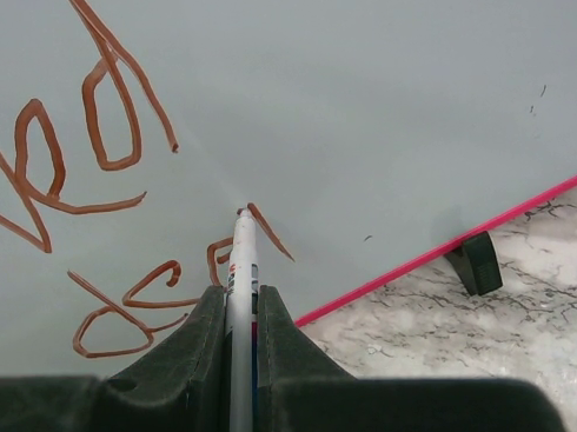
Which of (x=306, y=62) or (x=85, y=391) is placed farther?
(x=306, y=62)

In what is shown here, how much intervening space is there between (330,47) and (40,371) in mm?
190

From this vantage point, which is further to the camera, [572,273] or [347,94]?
[572,273]

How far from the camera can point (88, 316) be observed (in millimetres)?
197

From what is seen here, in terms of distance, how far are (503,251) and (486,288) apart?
35 mm

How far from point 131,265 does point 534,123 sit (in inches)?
7.24

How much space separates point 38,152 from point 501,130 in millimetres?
184

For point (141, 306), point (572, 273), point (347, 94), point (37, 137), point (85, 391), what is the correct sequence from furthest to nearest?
point (572, 273)
point (141, 306)
point (347, 94)
point (37, 137)
point (85, 391)

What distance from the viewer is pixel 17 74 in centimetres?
13.7

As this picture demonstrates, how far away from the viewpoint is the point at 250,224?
17.7cm

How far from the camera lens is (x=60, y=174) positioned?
0.16 metres

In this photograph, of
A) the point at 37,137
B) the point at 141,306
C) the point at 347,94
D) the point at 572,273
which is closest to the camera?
the point at 37,137

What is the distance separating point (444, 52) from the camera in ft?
0.58

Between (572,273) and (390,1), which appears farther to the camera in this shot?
(572,273)

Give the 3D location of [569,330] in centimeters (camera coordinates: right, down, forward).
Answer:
(14.0, 5.7, 23.4)

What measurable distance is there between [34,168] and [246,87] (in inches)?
3.07

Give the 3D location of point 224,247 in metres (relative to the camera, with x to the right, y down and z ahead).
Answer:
(-0.028, 0.014, 0.198)

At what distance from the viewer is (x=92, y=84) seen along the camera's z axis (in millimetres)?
145

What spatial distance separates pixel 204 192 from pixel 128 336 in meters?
0.08

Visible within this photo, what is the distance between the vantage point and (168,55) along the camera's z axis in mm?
147

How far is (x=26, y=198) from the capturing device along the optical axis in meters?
0.16

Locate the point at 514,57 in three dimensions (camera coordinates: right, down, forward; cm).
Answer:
(8.7, -6.1, 18.5)

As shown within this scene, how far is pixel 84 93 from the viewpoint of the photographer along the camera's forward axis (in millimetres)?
146
